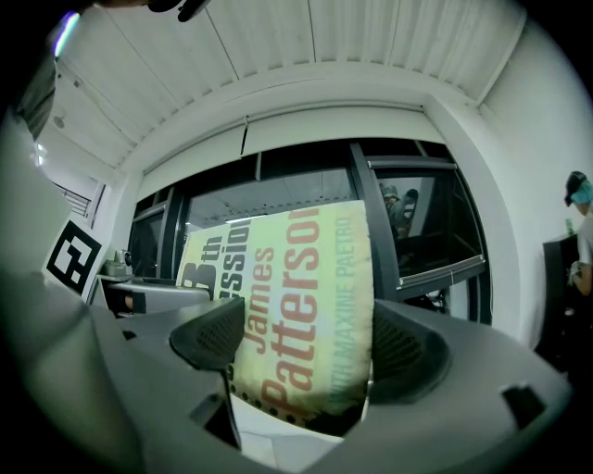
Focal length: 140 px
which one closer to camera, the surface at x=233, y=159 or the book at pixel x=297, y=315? book at pixel x=297, y=315
